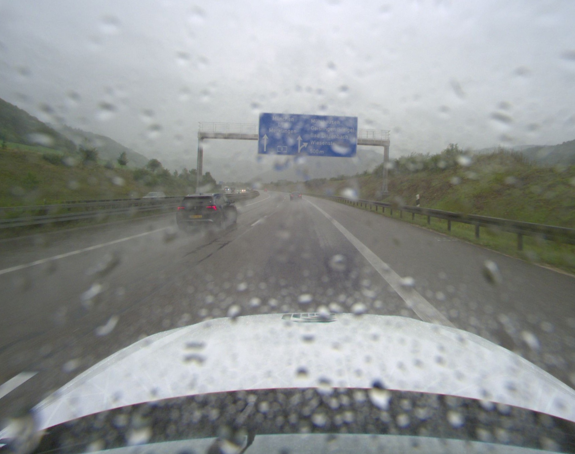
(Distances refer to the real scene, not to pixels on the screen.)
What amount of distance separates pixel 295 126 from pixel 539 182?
24765 millimetres

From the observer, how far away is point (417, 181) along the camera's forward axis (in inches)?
1321

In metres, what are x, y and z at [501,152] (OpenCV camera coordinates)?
(17.80, -6.07, 25.63)

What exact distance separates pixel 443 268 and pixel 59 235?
15.4 m

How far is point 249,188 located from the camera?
36.1 meters

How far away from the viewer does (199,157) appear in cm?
3594

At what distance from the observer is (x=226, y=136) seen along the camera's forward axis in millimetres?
35009

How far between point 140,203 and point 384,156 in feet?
81.3

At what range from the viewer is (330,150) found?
35.3 m

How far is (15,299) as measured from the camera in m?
5.11

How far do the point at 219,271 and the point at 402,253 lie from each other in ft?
13.8

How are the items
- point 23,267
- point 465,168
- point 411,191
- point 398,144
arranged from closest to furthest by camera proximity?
point 23,267
point 465,168
point 411,191
point 398,144

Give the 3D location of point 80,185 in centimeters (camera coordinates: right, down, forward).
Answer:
(-3403, -704, 5527)

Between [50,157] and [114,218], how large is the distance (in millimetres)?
50867

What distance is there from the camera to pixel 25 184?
143ft

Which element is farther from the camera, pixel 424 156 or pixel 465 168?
pixel 424 156

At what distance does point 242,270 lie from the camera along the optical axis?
6.49 m

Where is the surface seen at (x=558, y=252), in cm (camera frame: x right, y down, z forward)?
(685, 63, 799)

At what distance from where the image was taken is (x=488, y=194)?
17744mm

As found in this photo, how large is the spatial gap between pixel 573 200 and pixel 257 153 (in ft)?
94.0

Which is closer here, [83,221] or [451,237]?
[451,237]

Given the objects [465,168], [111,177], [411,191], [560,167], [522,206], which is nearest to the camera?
[522,206]

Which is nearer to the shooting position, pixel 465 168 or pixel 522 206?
pixel 522 206
